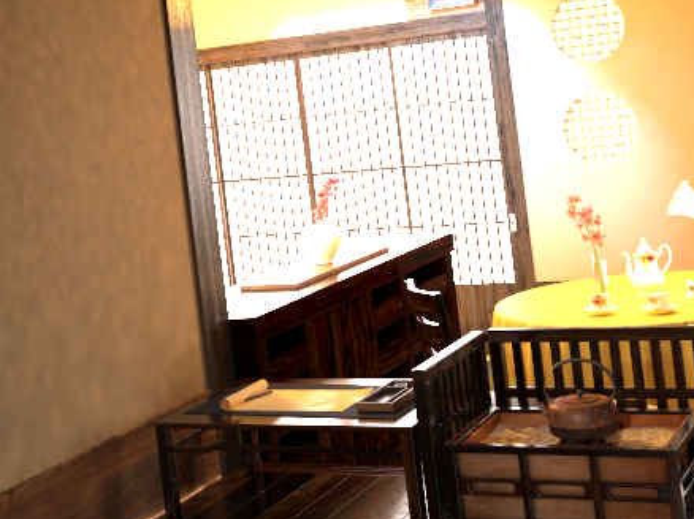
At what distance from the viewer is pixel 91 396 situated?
14.5 feet

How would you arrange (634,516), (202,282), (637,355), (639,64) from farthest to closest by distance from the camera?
(639,64)
(202,282)
(637,355)
(634,516)

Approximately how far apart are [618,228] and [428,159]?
2591 mm

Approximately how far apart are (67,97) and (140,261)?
2.15ft

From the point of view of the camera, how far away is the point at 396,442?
639 centimetres

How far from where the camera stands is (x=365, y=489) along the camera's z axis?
190 inches

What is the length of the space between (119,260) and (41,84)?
68 cm

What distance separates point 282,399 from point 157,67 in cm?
122

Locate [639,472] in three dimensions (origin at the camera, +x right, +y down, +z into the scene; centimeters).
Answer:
(77, 56, 394)

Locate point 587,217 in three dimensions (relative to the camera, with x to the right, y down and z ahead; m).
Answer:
(1.07, -0.20, 6.48)

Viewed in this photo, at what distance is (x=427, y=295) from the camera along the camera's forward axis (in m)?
5.46

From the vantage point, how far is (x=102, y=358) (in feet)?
14.7

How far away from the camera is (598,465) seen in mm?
3969

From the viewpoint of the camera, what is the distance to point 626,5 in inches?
323

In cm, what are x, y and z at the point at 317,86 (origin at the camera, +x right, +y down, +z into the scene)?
(-23, -140, 1131)

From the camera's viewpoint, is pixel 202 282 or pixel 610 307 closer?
pixel 202 282

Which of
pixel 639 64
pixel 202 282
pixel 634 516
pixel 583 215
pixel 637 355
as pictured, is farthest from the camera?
pixel 639 64

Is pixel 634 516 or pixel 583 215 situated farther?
pixel 583 215

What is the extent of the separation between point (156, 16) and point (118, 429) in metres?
1.43

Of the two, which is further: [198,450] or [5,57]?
[198,450]

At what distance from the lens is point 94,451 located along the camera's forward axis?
441 cm

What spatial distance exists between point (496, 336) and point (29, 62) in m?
1.73

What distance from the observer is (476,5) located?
8.55 meters
